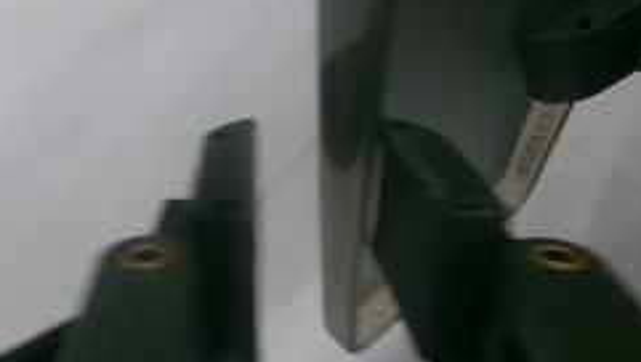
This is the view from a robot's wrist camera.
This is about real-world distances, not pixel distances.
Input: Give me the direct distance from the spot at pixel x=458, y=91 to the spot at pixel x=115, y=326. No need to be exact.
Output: It comes to 10 cm.
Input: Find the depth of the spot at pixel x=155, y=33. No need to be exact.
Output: Maybe 28 cm.
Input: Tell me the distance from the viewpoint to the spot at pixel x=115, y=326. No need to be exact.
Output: Looks like 7 cm.
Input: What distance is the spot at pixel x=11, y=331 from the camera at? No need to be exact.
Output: It's 19 cm away.
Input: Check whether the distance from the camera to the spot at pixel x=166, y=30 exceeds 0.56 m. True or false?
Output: False.
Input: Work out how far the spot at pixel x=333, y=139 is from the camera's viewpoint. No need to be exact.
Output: Close to 11 cm.
